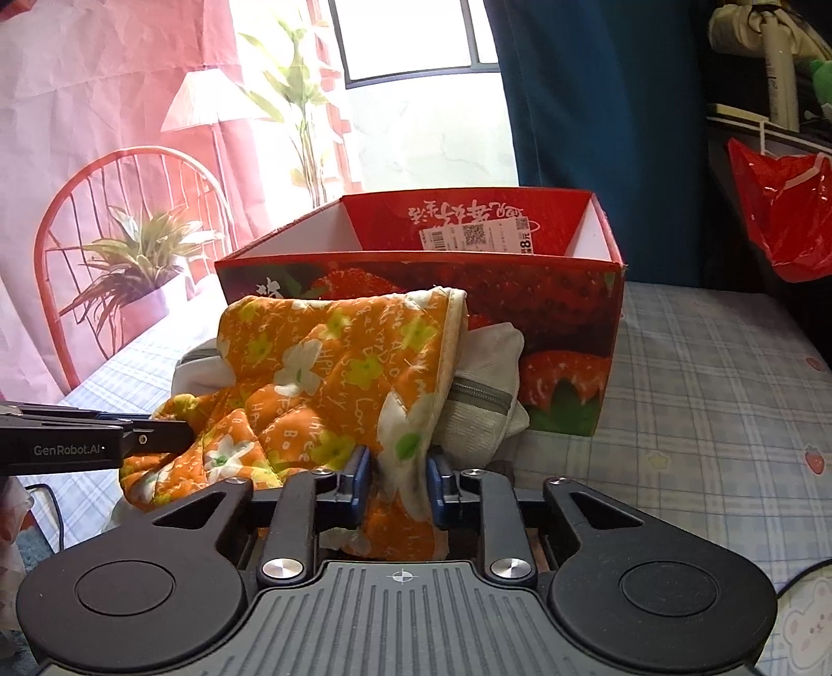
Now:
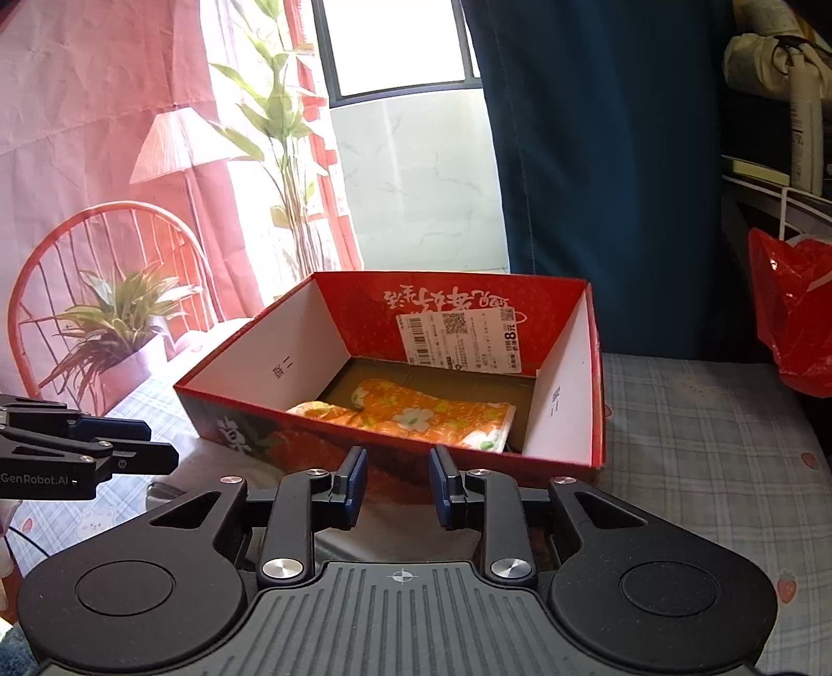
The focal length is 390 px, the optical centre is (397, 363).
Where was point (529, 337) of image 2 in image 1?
[543, 244]
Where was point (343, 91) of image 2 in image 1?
[353, 76]
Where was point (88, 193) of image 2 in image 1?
[122, 136]
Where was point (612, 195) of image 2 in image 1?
[610, 131]
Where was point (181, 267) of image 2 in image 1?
[205, 212]
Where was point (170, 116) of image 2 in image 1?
[200, 74]
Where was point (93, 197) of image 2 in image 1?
[126, 140]
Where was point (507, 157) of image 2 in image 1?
[516, 101]
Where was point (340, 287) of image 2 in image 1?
[366, 207]
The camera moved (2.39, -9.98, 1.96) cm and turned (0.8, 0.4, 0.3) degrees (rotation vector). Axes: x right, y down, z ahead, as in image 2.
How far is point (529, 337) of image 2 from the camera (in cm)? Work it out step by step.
In image 1: (543, 244)
Lens distortion: too large to triangulate
Depth: about 37.9 cm
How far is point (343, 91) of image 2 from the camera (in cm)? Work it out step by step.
In image 1: (353, 76)
Lens distortion: too large to triangulate
Depth: about 173.1 cm
